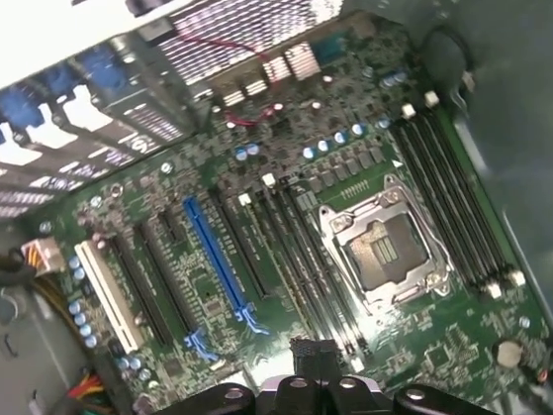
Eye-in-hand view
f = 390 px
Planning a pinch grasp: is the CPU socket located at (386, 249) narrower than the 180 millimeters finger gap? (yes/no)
yes
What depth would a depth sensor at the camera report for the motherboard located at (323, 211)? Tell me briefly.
The distance from the camera to the motherboard located at (323, 211) is 300 millimeters.
